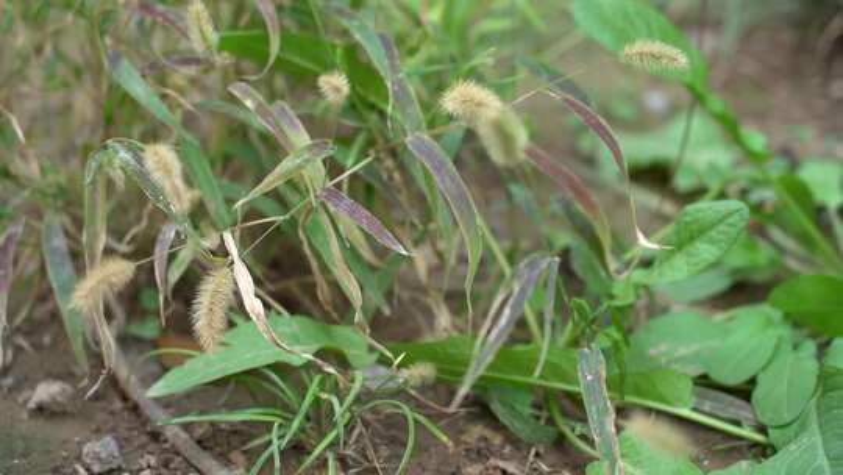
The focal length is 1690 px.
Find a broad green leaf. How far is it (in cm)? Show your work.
Position in the image: (550, 374)
Endpoints: (387, 346), (690, 392)
Size in the image = sqrt((690 - 387)^2 + (392 - 346)^2) = 306 px
Real size ≈ 13.6 cm
Depth = focal length * real size / size in the image = 1690 * 13.6 / 306 = 75.1 cm
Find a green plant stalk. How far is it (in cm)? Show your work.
Position in the image: (508, 274)
Endpoints: (478, 216), (540, 341)
Size in the image = sqrt((540 - 478)^2 + (341 - 216)^2) = 140 px
Real size ≈ 6.5 cm
Depth = focal length * real size / size in the image = 1690 * 6.5 / 140 = 78.5 cm
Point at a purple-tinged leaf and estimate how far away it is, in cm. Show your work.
Position in the image: (451, 196)
Endpoints: (423, 135), (470, 291)
Size in the image = sqrt((470 - 423)^2 + (291 - 135)^2) = 163 px
Real size ≈ 6.5 cm
Depth = focal length * real size / size in the image = 1690 * 6.5 / 163 = 67.4 cm
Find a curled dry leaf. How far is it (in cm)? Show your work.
Position in the image: (612, 149)
Endpoints: (569, 94), (658, 247)
Size in the image = sqrt((658 - 569)^2 + (247 - 94)^2) = 177 px
Real size ≈ 7.3 cm
Depth = focal length * real size / size in the image = 1690 * 7.3 / 177 = 69.7 cm
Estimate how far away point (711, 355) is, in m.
0.790
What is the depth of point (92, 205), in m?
0.693
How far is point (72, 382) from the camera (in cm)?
77.6
